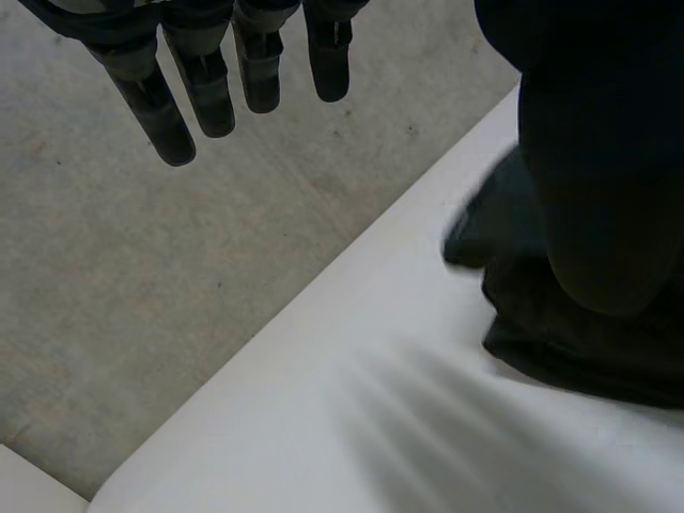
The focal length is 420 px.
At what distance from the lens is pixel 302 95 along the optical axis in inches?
26.43

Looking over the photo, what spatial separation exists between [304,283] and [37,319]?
384 millimetres

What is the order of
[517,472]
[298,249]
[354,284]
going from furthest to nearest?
1. [298,249]
2. [354,284]
3. [517,472]

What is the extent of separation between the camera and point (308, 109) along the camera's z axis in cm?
67.6

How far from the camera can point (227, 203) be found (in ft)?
2.133

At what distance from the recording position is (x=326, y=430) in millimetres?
351

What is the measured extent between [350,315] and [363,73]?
0.433 m

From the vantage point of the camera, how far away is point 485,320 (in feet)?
1.063

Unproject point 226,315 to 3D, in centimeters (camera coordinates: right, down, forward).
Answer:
(-18.6, 8.9, 66.8)

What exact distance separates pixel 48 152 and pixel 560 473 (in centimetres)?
67.1

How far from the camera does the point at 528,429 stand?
23.4 cm

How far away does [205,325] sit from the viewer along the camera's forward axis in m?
0.659

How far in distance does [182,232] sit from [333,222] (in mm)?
242

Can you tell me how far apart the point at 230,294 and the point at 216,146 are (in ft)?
0.751

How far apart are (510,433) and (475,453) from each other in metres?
0.024

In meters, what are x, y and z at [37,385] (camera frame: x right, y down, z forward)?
(-0.434, 0.178, 0.591)

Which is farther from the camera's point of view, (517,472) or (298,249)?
(298,249)

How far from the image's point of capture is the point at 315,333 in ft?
1.714

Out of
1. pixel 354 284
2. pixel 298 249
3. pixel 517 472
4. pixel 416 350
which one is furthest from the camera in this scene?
pixel 298 249

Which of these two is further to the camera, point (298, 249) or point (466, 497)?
point (298, 249)

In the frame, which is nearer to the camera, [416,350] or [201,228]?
[416,350]

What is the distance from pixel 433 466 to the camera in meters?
0.253

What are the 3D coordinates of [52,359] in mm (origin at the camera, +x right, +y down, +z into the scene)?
(-414, 142, 593)
